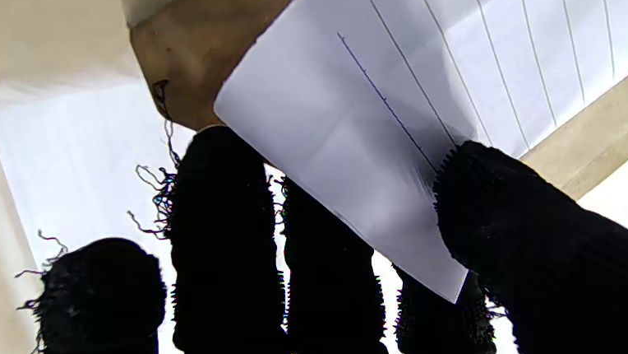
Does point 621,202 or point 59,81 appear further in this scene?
point 621,202

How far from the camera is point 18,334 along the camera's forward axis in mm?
443

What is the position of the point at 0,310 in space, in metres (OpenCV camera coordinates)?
(-0.293, 0.126, 0.435)

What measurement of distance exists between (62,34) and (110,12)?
4.4cm

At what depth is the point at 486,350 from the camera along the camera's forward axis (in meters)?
0.105

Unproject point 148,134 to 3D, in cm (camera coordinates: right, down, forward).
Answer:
(-15.8, -4.1, 44.4)

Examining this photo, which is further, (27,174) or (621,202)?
(621,202)

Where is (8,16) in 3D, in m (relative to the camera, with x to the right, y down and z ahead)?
(-0.256, -0.134, 0.394)

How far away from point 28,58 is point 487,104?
42.4 centimetres

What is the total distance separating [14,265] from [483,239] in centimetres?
47.4

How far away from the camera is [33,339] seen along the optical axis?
0.447 meters

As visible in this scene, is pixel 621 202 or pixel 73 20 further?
pixel 621 202

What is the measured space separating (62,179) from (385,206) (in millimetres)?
410

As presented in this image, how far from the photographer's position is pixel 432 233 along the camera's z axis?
0.351 ft

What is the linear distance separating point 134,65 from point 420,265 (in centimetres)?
39.5

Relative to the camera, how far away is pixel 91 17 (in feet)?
1.346

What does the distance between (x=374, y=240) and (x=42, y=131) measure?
0.409m

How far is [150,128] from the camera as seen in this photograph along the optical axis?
0.445 m

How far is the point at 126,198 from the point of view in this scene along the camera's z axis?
44.9 cm

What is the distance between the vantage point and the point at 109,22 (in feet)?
1.362

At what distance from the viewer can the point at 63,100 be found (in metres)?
0.418
